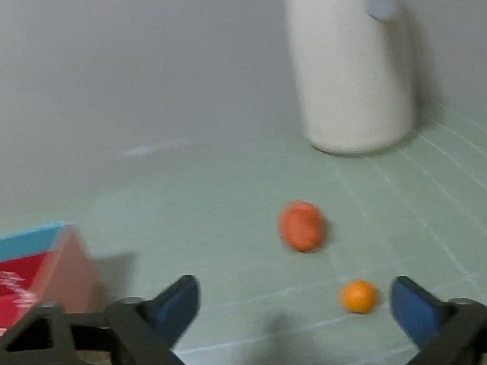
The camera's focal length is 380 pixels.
If you crop this photo from the top edge downward, is the small orange fruit near column 358, row 297 the last of the two to be cut away, compared with the larger red-orange fruit near column 301, row 226?
=> yes
Is the small orange fruit near column 358, row 297 less or more of a hazard to an arm working on the left side of the view than to one on the right?
=> less
For the longest reach from an image edge to the small orange fruit near column 358, row 297, should the arm enter from the right or left edge?
=> left
